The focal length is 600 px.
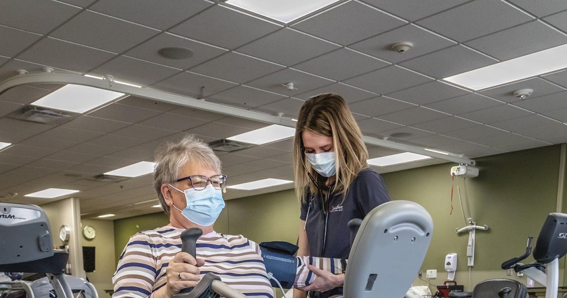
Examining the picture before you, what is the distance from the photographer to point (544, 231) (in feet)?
10.7

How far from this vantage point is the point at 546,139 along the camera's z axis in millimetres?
8695

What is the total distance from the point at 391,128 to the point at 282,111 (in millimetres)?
1716

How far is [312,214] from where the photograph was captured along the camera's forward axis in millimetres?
2072

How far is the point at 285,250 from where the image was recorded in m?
1.70

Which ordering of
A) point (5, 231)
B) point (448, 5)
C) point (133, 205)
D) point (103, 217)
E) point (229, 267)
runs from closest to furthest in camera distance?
point (229, 267) → point (5, 231) → point (448, 5) → point (133, 205) → point (103, 217)

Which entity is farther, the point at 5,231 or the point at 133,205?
the point at 133,205

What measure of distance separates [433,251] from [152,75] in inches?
259

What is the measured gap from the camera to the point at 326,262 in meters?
1.78

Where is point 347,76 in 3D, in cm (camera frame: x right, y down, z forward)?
(64, -71, 591)

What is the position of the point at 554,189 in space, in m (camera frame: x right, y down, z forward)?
(4.03, 0.60, 8.88)

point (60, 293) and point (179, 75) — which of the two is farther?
point (179, 75)

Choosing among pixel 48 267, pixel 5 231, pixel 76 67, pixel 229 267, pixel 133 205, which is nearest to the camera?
pixel 229 267

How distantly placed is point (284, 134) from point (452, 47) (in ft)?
10.9

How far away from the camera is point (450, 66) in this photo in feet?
18.6

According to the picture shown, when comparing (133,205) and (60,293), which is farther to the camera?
(133,205)

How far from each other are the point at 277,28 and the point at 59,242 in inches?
414

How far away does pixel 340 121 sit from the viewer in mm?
1904

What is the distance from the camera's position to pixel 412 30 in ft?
15.9

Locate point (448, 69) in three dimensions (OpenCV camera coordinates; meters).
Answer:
(1.59, -0.77, 5.77)

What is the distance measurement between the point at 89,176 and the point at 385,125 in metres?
5.66

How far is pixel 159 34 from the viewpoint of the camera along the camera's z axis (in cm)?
486

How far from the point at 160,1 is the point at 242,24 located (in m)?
0.70
